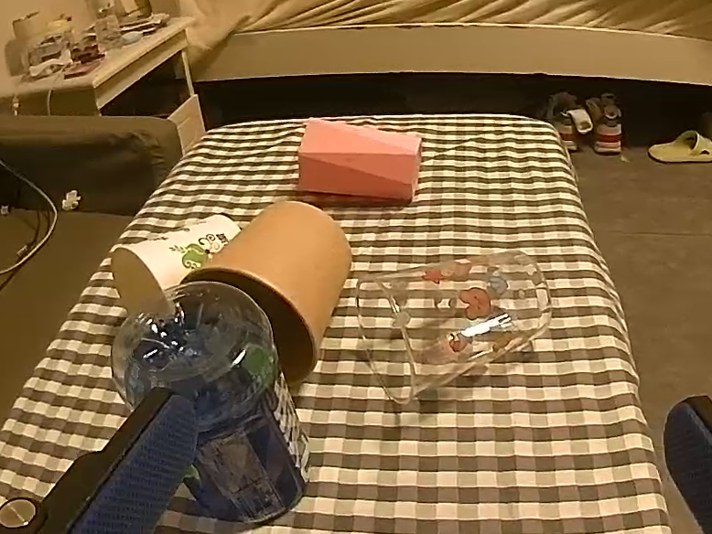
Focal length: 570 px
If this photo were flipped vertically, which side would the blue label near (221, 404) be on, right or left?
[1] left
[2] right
1
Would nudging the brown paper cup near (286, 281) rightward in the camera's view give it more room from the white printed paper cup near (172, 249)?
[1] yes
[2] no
1
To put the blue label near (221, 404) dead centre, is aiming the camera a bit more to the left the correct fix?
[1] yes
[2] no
1
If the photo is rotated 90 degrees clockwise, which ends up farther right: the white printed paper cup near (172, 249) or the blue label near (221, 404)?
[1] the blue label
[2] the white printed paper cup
2
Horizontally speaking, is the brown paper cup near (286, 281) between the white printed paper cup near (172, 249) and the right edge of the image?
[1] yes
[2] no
1
